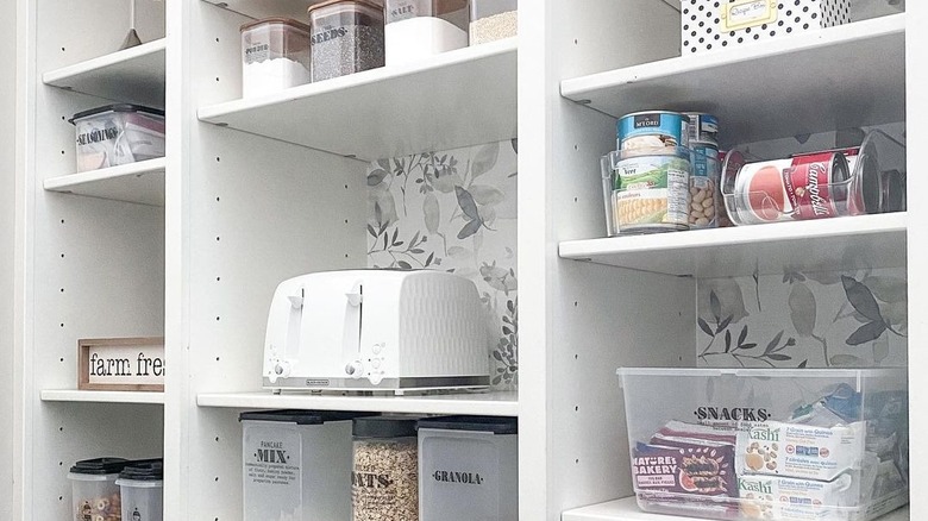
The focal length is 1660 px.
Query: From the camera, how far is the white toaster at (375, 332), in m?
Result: 2.285
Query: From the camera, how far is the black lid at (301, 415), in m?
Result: 2.395
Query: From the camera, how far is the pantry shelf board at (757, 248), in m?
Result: 1.994
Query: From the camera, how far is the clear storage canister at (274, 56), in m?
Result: 2.425
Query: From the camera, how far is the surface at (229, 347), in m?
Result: 2.493
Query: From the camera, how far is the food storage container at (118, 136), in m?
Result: 2.625
